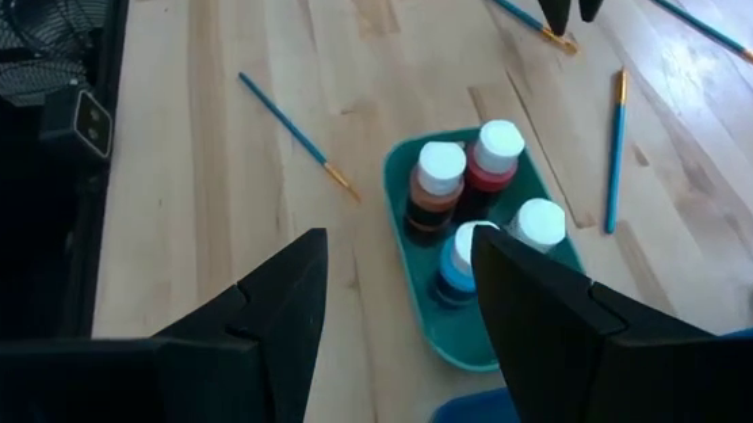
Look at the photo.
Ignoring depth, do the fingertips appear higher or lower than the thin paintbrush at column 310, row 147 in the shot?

The fingertips are lower in the shot.

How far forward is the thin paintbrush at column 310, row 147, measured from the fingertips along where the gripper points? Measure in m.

About 0.262 metres along the axis.

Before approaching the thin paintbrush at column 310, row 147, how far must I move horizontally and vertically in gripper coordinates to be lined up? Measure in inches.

The alignment correction needed for the thin paintbrush at column 310, row 147 in the gripper frame is 2.3 inches left and 2.1 inches down.

